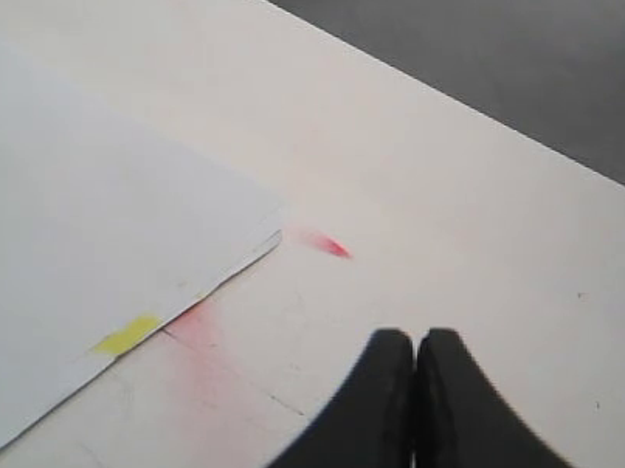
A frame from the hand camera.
jaw tip to the paper at (69,230) distance ... 308 millimeters
